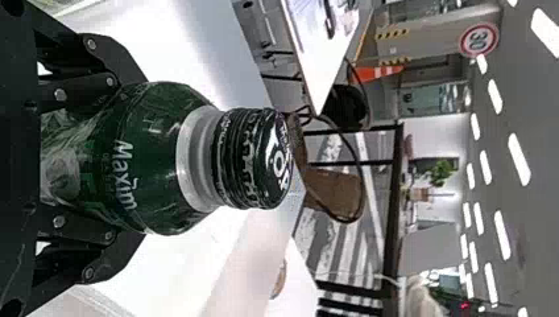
viewer distance to the surface at [393, 223] ... 142 cm
the surface at [327, 90] depth value ... 125 cm
more distant: the surface at [388, 50] or the surface at [397, 221] ... the surface at [388, 50]
the surface at [405, 36] depth (from camera) ... 728 cm
farther from viewpoint the surface at [538, 32] vs the surface at [314, 66] ... the surface at [538, 32]
distance from the surface at [314, 66] to the surface at [327, 90] ... 16 cm
spatial distance the surface at [405, 36] to the surface at [388, 50] ... 53 cm
